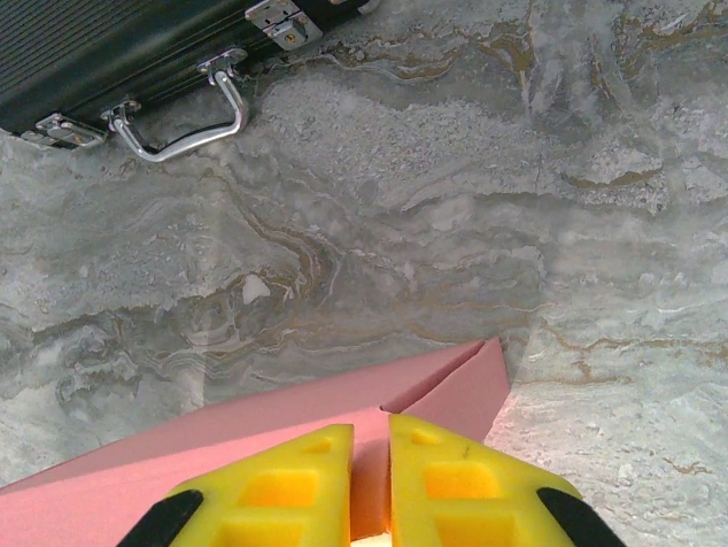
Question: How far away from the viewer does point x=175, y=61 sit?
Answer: Approximately 26.9 centimeters.

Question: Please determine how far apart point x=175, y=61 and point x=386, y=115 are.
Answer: Estimated: 13.4 centimeters.

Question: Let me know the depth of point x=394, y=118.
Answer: About 24.9 centimeters from the camera.

